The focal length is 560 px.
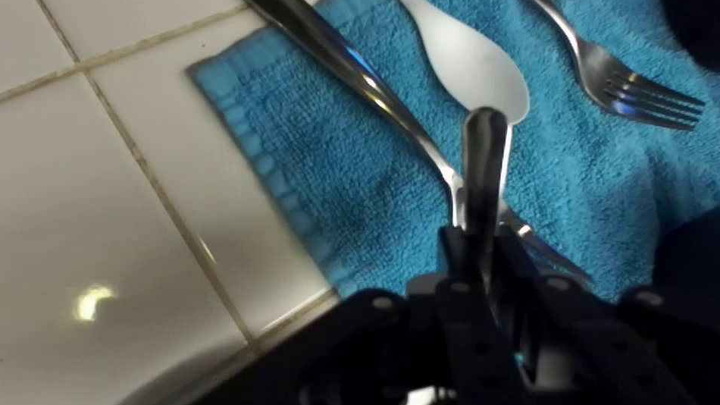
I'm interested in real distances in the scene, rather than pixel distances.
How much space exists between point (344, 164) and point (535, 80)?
3.87 inches

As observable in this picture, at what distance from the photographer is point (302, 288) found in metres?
0.200

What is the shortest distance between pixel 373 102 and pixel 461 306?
0.374ft

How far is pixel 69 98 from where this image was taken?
0.189 metres

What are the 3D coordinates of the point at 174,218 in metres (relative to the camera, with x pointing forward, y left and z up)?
(0.192, 0.063, -0.005)

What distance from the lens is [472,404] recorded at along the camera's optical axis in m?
0.083

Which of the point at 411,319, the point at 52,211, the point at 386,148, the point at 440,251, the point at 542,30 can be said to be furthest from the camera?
the point at 542,30

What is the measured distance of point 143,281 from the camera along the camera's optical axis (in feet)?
0.607

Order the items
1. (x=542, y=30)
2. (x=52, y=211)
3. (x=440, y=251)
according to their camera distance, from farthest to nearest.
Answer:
1. (x=542, y=30)
2. (x=52, y=211)
3. (x=440, y=251)

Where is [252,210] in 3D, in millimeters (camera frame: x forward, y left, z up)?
(201, 39, -3)

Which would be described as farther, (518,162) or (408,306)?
(518,162)

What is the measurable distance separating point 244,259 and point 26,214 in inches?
2.70

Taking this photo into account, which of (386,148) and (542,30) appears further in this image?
(542,30)

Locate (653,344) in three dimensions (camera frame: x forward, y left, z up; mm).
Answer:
(113, -60, -29)

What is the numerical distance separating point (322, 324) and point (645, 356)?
0.195 feet

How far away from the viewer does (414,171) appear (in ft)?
0.715

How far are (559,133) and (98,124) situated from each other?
188 millimetres

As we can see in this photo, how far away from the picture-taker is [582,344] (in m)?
0.099

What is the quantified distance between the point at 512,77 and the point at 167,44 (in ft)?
0.455

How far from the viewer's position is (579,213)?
0.240 metres

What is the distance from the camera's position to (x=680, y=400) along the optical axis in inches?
3.24

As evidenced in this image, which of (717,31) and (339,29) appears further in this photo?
(717,31)

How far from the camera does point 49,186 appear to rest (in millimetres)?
182
